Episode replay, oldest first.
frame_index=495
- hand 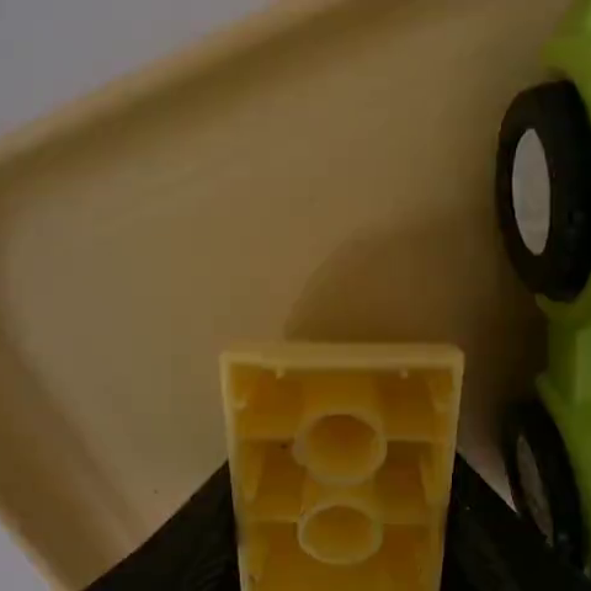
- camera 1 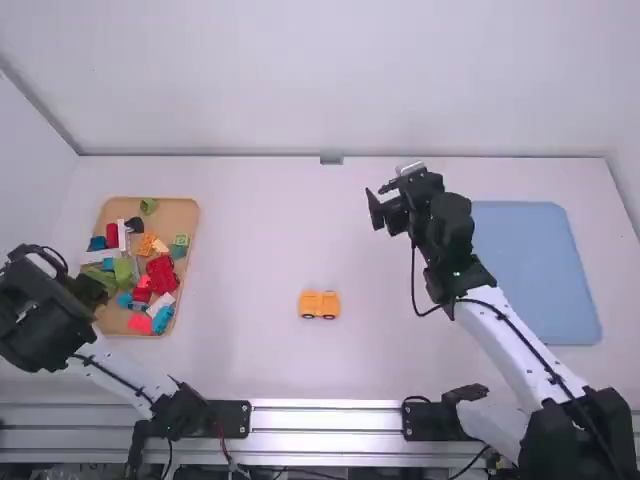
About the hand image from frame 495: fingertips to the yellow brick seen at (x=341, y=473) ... 2.7 cm.
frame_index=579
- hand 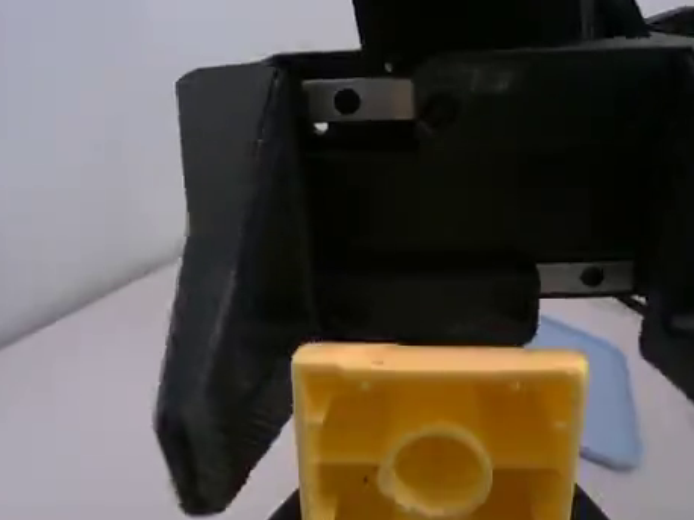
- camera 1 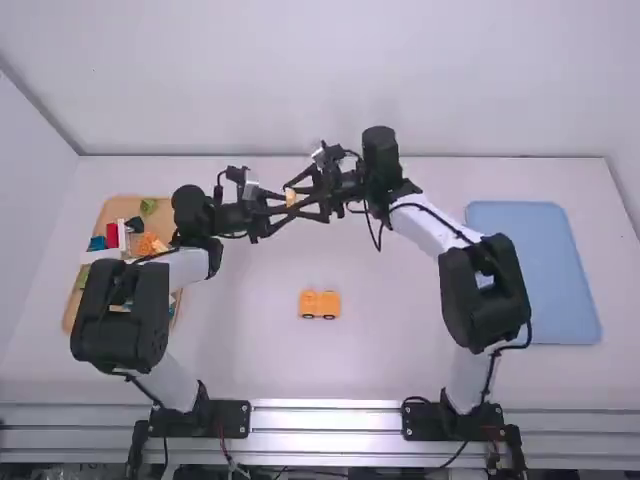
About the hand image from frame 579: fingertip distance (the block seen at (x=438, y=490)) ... 2.6 cm.
